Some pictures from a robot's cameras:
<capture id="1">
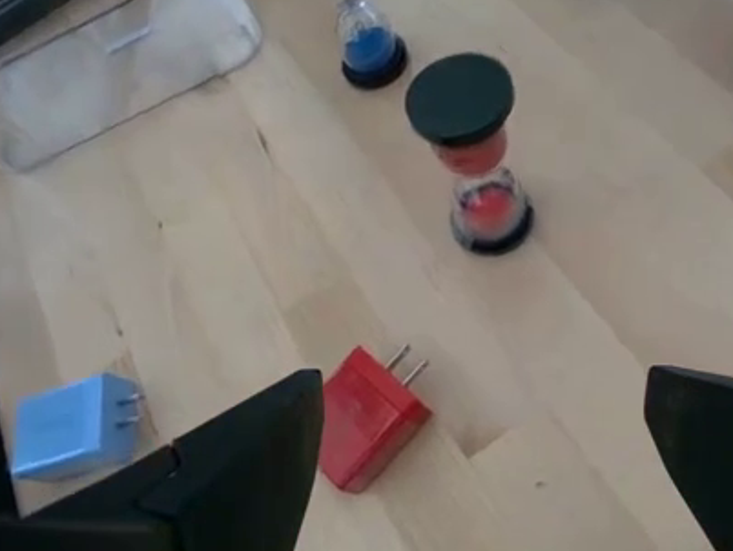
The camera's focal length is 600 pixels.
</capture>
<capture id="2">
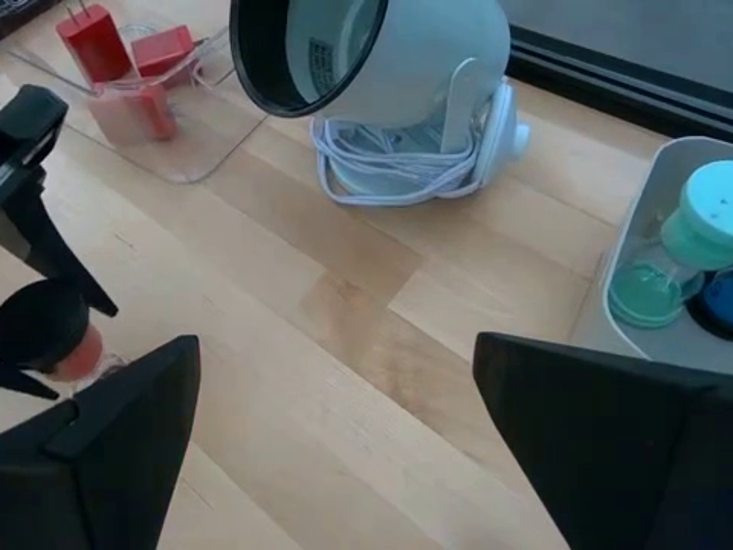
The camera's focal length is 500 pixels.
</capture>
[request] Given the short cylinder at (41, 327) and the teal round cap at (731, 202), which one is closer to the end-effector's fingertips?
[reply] short cylinder
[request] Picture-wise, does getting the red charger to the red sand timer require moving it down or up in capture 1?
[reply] up
